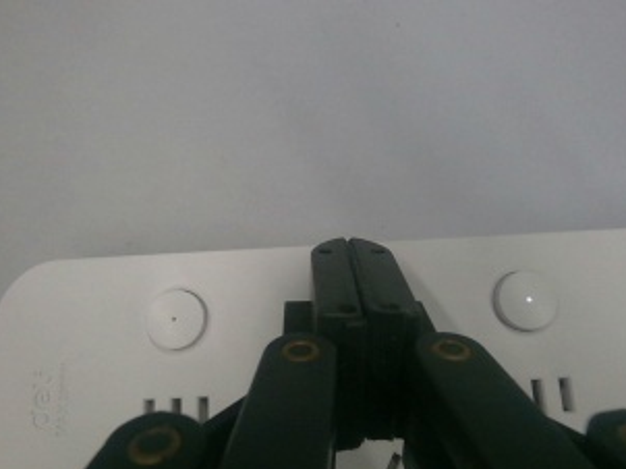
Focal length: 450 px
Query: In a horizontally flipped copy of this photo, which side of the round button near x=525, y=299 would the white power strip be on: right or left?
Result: Right.
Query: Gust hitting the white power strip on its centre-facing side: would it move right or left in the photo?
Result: Left.
